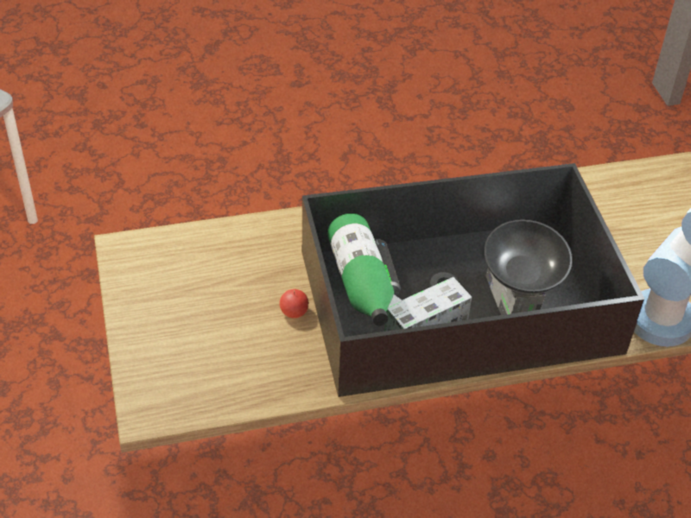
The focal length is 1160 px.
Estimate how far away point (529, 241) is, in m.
2.384
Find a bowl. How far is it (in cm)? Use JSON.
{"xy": [527, 256], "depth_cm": 237.8}
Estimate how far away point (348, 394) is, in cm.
225.8
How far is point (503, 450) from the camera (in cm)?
295.1
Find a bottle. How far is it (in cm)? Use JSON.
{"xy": [361, 267], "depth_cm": 226.4}
